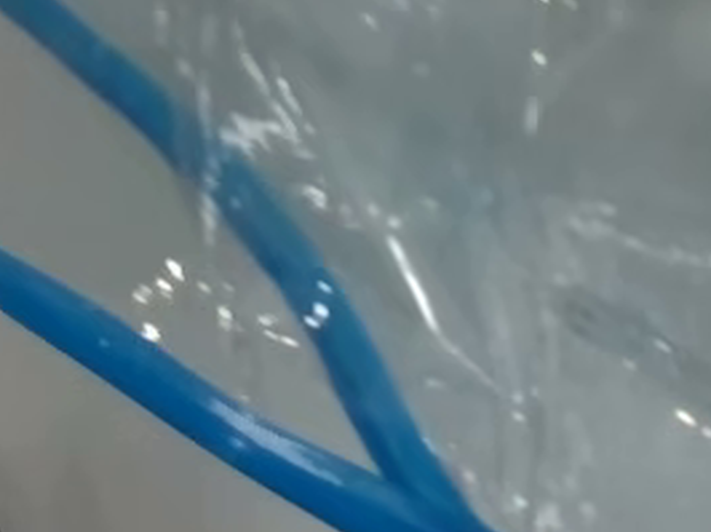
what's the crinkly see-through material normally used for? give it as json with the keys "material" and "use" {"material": "clear plastic", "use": "wrapping or holding items"}
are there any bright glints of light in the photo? yes, there are
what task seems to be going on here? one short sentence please it looks like something with blue cord-like strands and clear plastic is being handled, but the exact task isn't clear.
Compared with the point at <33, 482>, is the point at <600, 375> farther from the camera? no
